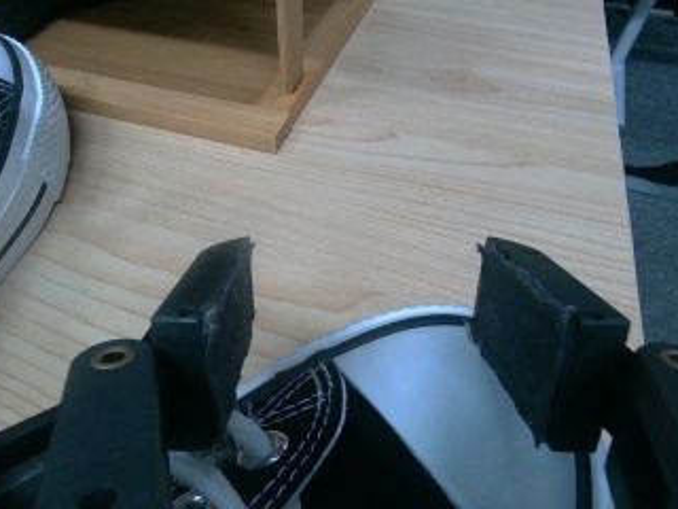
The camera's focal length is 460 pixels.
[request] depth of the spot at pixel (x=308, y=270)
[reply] The camera is 17.5 centimetres from the spot at pixel (x=308, y=270).
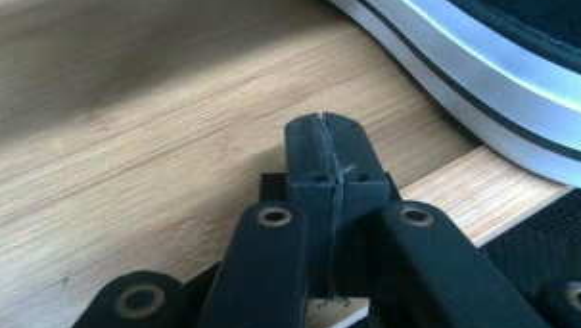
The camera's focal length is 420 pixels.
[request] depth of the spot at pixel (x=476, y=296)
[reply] The camera is 5.3 centimetres from the spot at pixel (x=476, y=296).
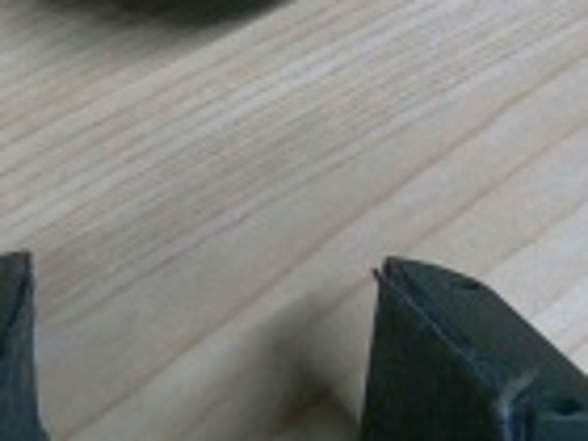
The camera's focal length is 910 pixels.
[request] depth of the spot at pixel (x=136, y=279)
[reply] The camera is 11.6 centimetres from the spot at pixel (x=136, y=279).
